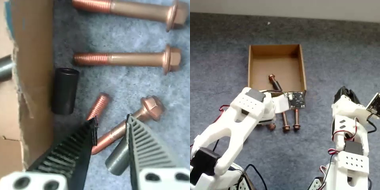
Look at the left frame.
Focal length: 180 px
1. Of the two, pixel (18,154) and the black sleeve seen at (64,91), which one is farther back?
pixel (18,154)
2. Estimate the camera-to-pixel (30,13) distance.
around 10.2cm
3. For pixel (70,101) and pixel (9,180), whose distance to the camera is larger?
pixel (70,101)
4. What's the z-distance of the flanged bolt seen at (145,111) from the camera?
around 13.2cm
